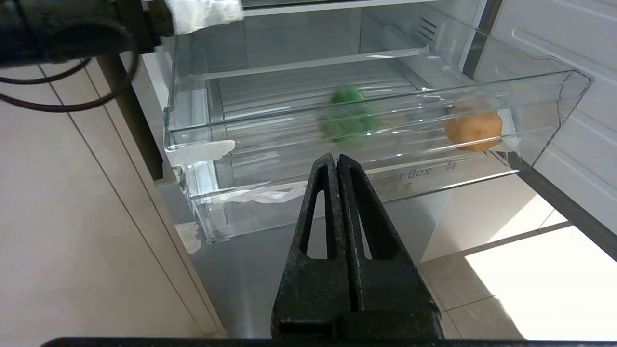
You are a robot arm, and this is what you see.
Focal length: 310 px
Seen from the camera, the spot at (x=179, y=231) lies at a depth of 44.3 cm.
